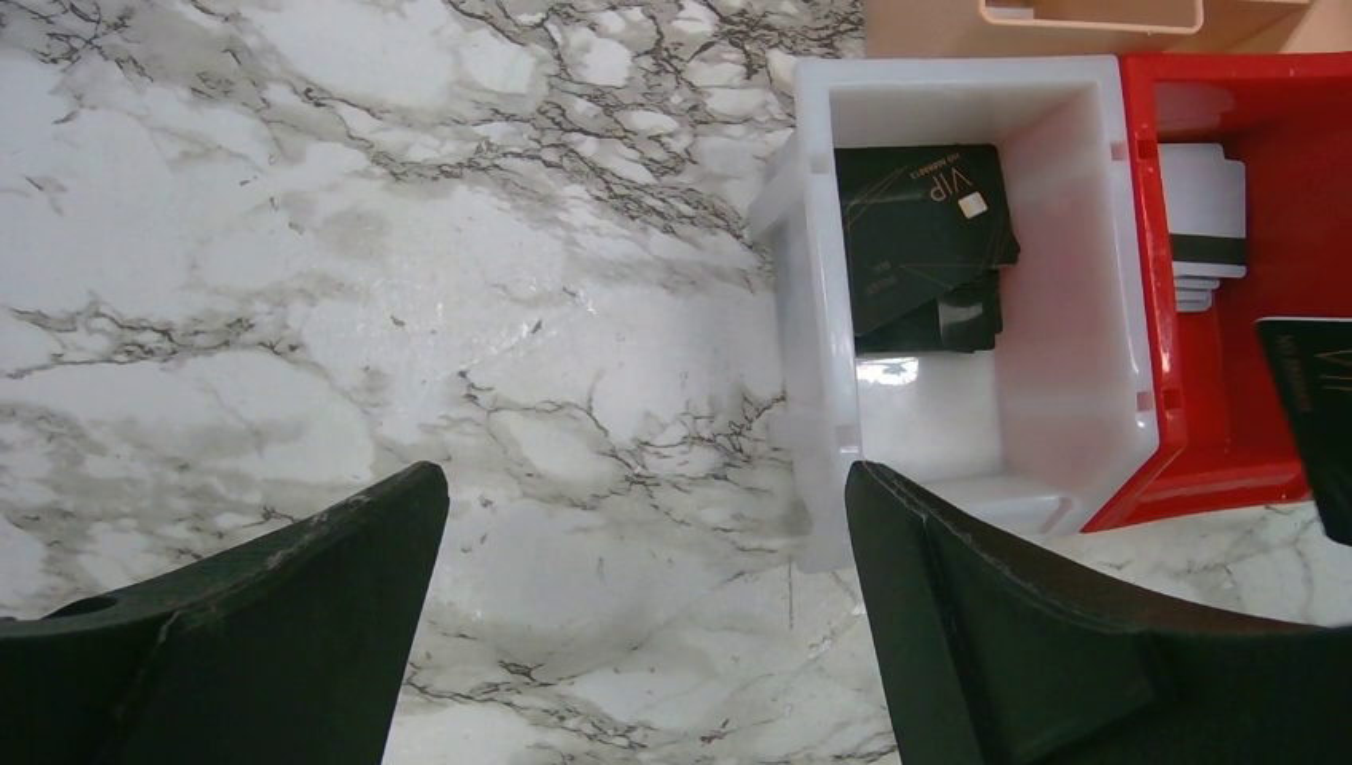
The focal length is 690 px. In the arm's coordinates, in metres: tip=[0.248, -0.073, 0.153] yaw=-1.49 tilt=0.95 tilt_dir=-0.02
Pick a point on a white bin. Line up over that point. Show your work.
White bin: pixel (817, 319)
Where the gripper would land: (612, 458)
Offset right in the image ~ 0.062 m
Offset up in the image ~ 0.047 m
Image right, in the arm's axes = (cos(yaw), sin(yaw)) = (cos(-1.49), sin(-1.49)) = (0.081, -0.997)
Image up, in the arm's axes = (-sin(yaw), cos(yaw)) = (0.997, 0.081)
Move = offset right * image right + offset up * image up = 0.062 * (0.081, -0.997) + 0.047 * (0.997, 0.081) = (0.052, -0.058) m
New position = tip + move = (0.248, -0.073) + (0.052, -0.058) = (0.300, -0.131) m
Distance to move = sqrt(0.052**2 + (-0.058)**2) = 0.078 m
Already lined up (within 0.02 m)? 0.078 >= 0.02, so no
